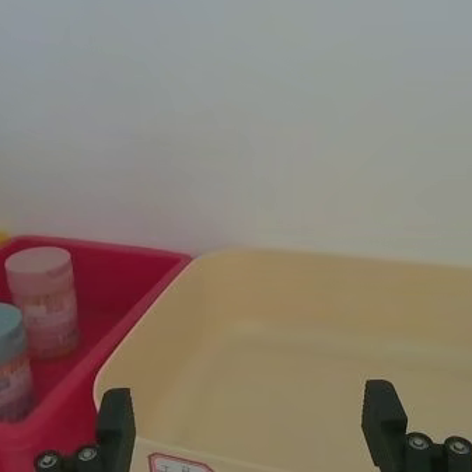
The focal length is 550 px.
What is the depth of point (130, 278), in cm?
48.3
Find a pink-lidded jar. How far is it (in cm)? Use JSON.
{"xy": [38, 273], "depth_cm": 40.8}
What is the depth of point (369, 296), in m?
0.45
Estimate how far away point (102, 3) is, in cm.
42.2
